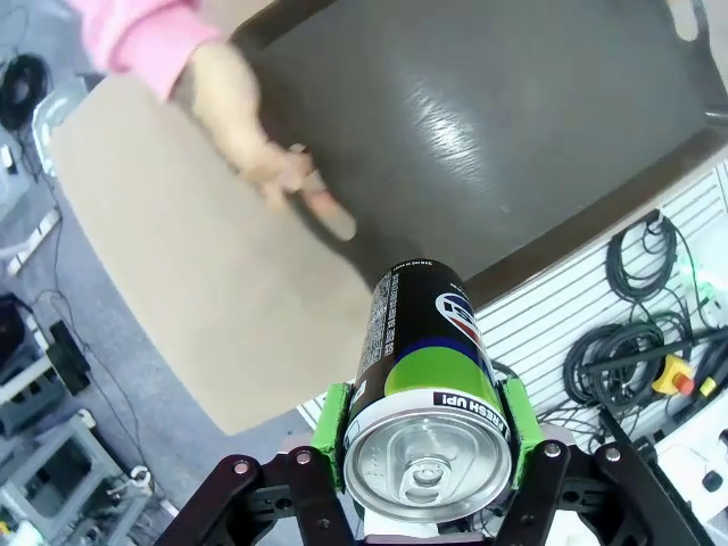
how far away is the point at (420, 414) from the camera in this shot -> The camera is 102 millimetres from the point at (420, 414).
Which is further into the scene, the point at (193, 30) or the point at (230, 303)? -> The point at (230, 303) is further.
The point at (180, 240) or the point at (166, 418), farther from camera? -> It would be the point at (166, 418).
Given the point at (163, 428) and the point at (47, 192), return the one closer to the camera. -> The point at (47, 192).
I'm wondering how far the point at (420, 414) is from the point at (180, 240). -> Approximately 538 millimetres.
